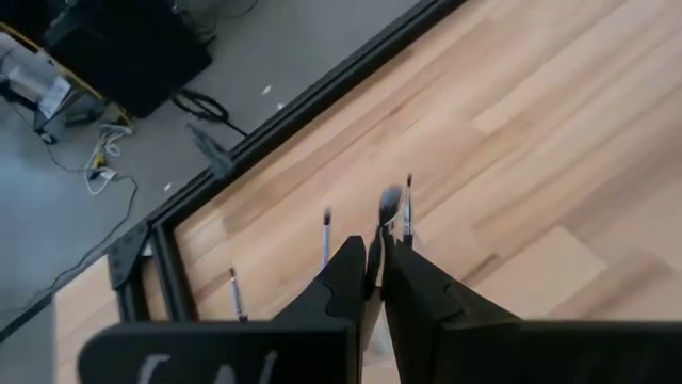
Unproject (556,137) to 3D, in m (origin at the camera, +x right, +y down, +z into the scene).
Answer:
(0.180, -0.049, 0.289)

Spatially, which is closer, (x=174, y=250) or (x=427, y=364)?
(x=427, y=364)

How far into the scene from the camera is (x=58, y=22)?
5.570ft

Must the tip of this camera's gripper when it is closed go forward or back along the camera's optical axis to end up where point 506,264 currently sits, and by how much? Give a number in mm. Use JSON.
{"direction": "forward", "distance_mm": 152}

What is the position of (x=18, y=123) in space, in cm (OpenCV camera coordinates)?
(-263.1, -58.0, 276.7)

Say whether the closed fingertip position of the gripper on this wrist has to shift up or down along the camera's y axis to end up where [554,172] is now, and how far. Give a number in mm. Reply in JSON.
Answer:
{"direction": "up", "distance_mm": 37}

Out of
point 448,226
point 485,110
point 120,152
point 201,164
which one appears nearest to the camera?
point 448,226

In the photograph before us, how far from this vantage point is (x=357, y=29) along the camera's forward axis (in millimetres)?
1764

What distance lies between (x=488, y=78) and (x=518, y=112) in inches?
2.01

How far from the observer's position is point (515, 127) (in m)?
0.31

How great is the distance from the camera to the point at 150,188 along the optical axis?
1.83 m

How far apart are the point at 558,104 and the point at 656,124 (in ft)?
0.23

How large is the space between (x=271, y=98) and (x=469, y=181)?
162.4 cm

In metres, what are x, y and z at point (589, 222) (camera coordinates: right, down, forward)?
(0.182, 0.020, 0.253)

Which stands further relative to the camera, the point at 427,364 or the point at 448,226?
the point at 448,226

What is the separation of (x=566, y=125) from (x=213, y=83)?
2.06 metres

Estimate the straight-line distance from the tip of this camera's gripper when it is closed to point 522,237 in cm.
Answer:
20.2

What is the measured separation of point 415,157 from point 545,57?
0.514 feet

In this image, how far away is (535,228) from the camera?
0.869 ft

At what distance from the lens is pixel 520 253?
261 mm

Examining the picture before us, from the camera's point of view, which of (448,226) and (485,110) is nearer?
(448,226)

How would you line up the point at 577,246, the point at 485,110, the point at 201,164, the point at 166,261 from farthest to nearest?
1. the point at 201,164
2. the point at 166,261
3. the point at 485,110
4. the point at 577,246

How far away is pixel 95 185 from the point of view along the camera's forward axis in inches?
80.24

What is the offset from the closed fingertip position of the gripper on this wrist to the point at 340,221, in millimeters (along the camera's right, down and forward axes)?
(-13, 6, 221)

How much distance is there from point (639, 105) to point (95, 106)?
2845 millimetres

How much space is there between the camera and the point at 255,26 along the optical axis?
6.931 feet

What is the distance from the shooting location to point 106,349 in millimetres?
34
